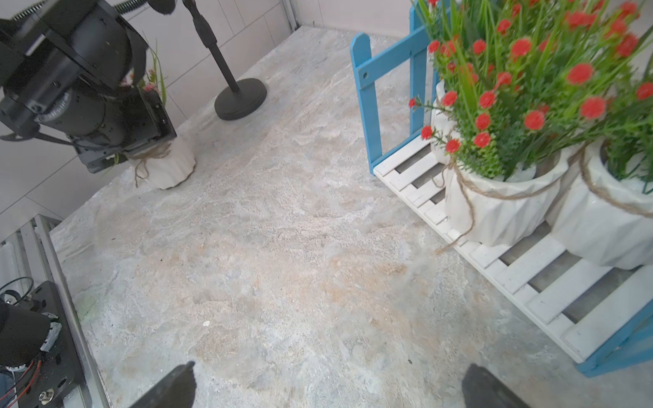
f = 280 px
Pixel (x=395, y=126) and pixel (x=143, y=397): which one is nearer to the camera? Answer in JSON.
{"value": "pixel (x=143, y=397)"}

Depth reading at pixel (x=160, y=207)? Use meters. Answer in JSON.
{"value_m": 0.501}

How far off is pixel (x=85, y=352) from whoever took this picture? Use meters. Answer in JSON.
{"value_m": 0.367}

What is the distance between the camera and pixel (x=74, y=352)? Use meters. Answer in JSON.
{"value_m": 0.366}

Guess how far pixel (x=346, y=239) is from the lens. Use meters. Answer in JSON.
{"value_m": 0.356}

